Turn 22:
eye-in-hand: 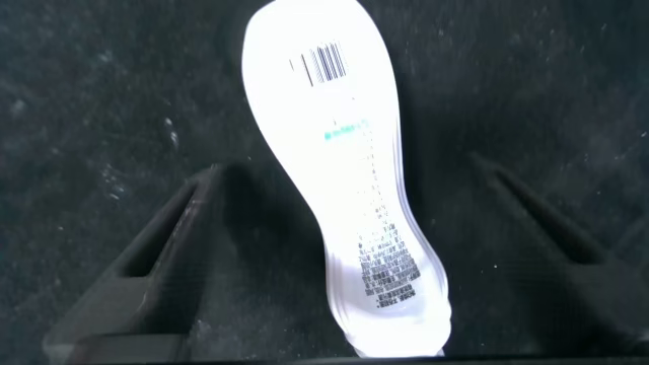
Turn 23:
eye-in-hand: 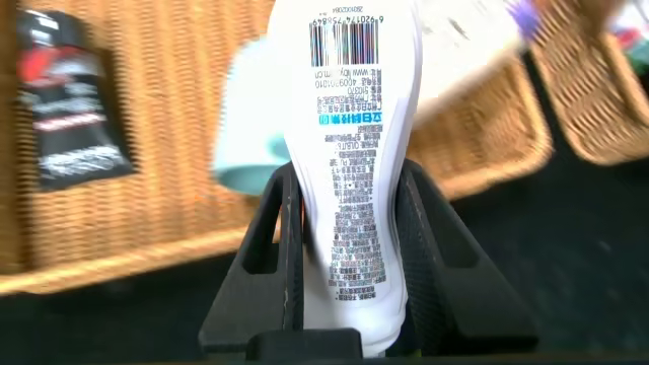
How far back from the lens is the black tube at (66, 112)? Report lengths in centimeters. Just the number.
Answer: 24.7
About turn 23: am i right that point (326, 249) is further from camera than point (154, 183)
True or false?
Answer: false
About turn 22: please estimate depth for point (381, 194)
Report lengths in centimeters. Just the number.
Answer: 11.0
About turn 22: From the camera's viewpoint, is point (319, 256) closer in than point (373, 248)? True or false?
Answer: false
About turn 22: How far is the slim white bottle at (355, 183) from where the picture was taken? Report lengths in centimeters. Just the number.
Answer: 11.0
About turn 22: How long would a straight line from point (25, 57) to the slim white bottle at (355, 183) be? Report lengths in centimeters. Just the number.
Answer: 12.6
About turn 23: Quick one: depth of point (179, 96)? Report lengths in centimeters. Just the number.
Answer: 28.5
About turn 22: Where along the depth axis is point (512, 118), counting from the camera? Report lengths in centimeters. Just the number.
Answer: 13.9
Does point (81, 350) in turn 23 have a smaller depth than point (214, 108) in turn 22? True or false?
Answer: false
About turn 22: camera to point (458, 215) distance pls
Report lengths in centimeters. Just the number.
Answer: 13.9
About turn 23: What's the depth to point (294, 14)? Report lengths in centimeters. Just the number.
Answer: 9.9
